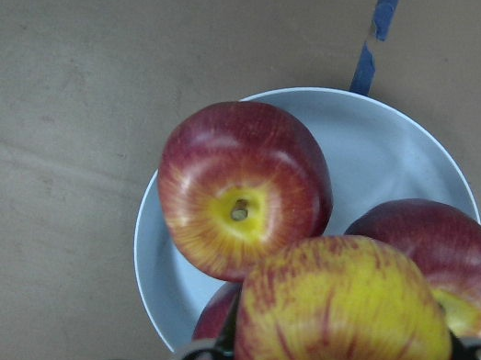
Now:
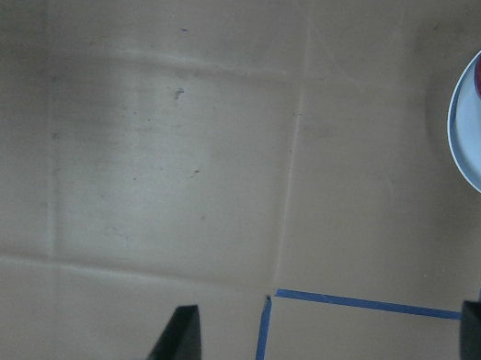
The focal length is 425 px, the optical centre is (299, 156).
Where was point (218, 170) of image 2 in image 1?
out of view
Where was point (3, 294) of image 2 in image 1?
out of view
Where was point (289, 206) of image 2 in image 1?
out of view
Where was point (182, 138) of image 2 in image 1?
out of view
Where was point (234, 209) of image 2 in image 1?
out of view
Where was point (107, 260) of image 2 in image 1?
out of view
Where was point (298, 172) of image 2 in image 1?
out of view
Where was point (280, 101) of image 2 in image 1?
out of view
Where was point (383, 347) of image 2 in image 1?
out of view
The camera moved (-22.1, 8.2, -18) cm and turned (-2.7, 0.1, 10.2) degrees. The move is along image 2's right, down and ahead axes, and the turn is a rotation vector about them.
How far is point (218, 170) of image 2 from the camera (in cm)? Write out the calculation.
Match in image 1: out of view, so can't triangulate
Estimated depth ~ 44.2 cm
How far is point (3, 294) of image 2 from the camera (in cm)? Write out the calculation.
Match in image 1: out of view, so can't triangulate
Estimated depth ~ 48.3 cm
